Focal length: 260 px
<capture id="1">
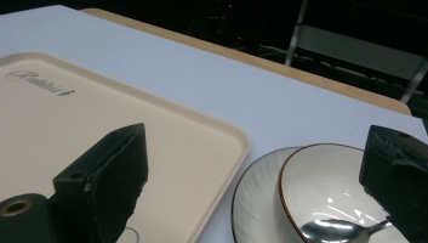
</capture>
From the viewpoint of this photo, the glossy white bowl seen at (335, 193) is 217 mm away.
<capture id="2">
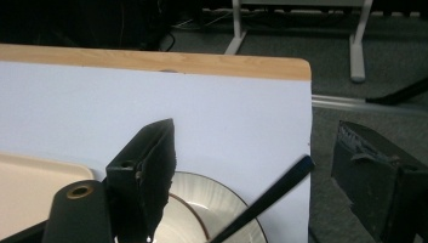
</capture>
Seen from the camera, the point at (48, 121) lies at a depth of 389 mm.
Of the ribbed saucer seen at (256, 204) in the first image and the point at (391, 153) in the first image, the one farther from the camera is the ribbed saucer seen at (256, 204) in the first image.
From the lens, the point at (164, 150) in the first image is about 288 mm away.
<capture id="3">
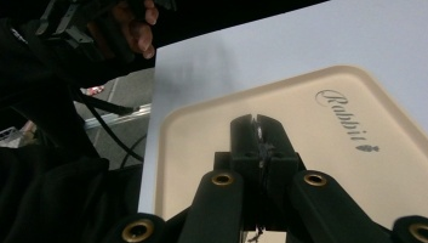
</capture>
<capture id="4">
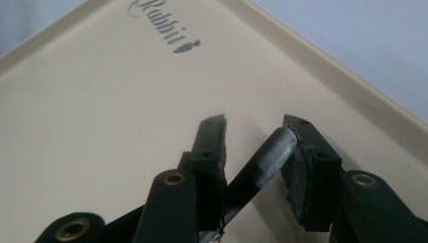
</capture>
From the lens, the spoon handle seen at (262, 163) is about 81 mm away.
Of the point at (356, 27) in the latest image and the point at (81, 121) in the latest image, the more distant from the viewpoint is the point at (81, 121) in the latest image.
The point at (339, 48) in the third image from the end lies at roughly 1647 mm from the camera.
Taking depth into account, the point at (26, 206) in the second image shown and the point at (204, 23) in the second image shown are 1955 mm apart.
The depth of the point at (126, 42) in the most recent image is 215 mm.
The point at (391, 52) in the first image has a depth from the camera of 1507 mm.
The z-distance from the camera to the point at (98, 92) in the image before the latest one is 1739 mm.
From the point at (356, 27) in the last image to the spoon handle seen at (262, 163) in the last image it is 116 mm.
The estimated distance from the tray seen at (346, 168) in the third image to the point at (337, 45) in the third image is 215 mm.
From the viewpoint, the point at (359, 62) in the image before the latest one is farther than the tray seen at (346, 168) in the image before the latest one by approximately 98 mm.
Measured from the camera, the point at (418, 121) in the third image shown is 255 mm away.
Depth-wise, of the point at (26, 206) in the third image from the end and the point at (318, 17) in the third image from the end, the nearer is the point at (26, 206) in the third image from the end.
